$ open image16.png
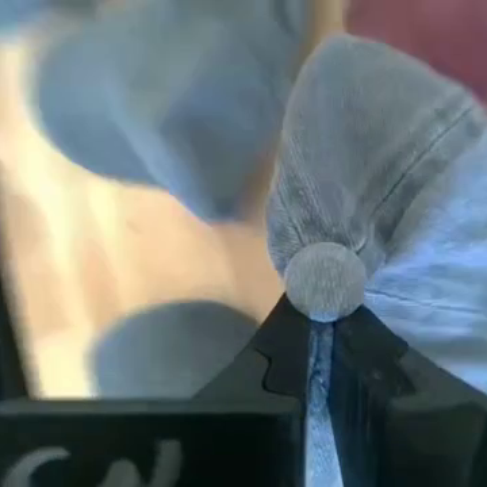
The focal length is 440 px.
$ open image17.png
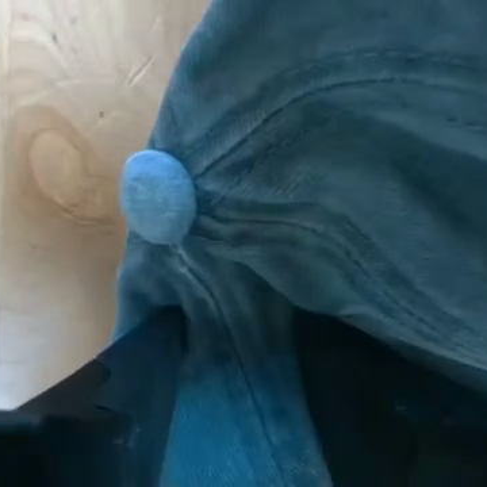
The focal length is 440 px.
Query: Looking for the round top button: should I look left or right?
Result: Left.
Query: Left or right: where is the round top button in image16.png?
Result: Right.
